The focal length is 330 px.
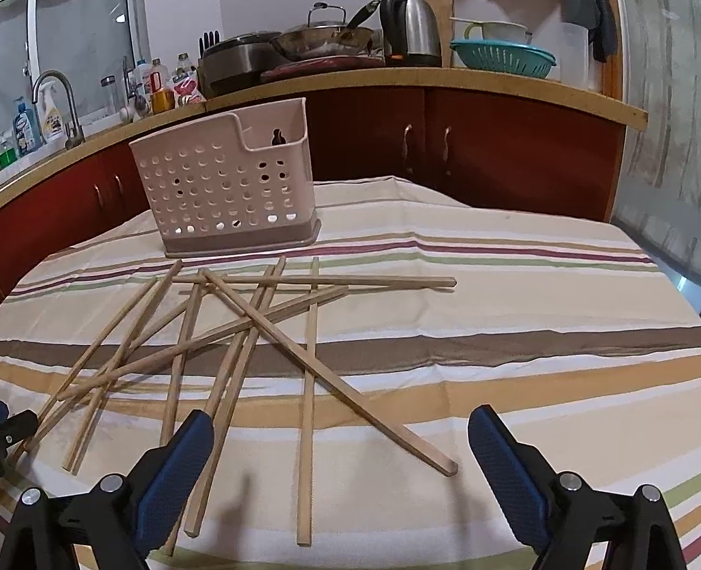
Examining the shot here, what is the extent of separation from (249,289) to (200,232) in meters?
0.108

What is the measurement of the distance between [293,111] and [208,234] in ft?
0.507

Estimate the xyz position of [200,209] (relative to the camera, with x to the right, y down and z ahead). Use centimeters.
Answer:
(-15.1, -8.0, 30.9)

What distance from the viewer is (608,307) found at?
225mm

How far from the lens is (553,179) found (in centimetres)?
50.2

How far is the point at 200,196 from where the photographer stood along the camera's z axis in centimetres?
29.9

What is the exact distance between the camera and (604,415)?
5.72 inches

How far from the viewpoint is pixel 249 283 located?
0.924 ft

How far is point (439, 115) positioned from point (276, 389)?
58.3cm

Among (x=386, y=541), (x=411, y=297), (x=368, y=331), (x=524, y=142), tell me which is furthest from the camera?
(x=524, y=142)

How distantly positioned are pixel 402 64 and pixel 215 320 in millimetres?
741

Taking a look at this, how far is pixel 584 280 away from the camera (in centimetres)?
25.9

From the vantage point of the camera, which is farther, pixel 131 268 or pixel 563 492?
pixel 131 268

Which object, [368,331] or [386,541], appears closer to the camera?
[386,541]

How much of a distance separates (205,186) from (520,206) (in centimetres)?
54.3

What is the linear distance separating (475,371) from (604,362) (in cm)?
10.4

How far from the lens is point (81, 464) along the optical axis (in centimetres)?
13.5

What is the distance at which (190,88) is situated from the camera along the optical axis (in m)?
1.012

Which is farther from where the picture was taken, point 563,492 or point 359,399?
point 359,399

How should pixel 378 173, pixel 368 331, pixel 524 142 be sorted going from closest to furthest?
pixel 368 331 → pixel 524 142 → pixel 378 173

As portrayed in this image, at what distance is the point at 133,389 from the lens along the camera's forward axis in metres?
0.189

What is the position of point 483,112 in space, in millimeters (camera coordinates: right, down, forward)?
(241, -320, 511)

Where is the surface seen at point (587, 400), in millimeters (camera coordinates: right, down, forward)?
(148, 66, 157)
